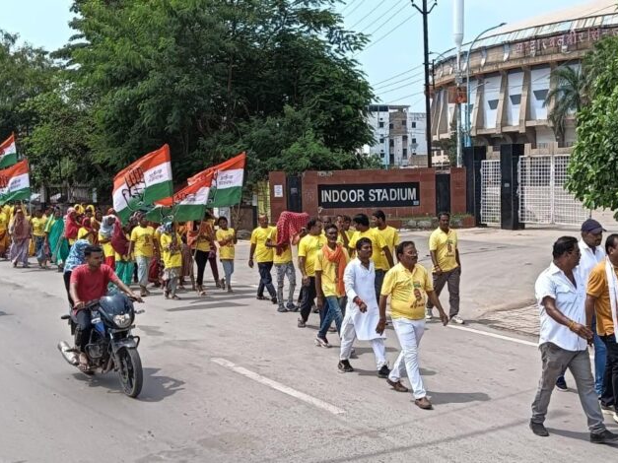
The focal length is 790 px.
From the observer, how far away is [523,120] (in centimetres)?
7996

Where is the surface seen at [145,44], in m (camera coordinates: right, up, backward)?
(-6.26, 7.15, -30.11)

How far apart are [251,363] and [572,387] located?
3.48m

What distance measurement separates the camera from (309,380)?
8211 mm

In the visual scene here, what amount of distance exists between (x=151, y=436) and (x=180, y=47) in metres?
25.0

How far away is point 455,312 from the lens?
1179 cm

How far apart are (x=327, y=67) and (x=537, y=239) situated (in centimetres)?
1222

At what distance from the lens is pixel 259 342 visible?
407 inches

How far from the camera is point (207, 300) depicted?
1421 centimetres

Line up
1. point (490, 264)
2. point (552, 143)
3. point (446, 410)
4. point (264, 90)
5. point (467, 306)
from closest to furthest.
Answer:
1. point (446, 410)
2. point (467, 306)
3. point (490, 264)
4. point (264, 90)
5. point (552, 143)

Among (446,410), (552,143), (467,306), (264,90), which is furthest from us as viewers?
(552,143)

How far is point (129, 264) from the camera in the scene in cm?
1492

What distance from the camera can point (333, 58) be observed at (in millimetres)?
32758

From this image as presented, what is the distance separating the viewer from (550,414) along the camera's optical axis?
6948 mm

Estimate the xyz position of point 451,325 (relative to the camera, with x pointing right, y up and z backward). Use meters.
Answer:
(2.11, -1.39, -11.66)

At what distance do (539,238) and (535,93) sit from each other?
5777cm

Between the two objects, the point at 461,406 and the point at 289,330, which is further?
the point at 289,330

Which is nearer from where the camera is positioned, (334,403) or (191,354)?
(334,403)

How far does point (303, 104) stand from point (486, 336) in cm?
2223

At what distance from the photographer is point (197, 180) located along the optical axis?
1510cm

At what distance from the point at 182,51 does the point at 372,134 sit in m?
8.67

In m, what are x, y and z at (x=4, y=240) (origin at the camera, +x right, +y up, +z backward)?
(-8.62, -0.27, -22.24)

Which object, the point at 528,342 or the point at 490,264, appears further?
the point at 490,264
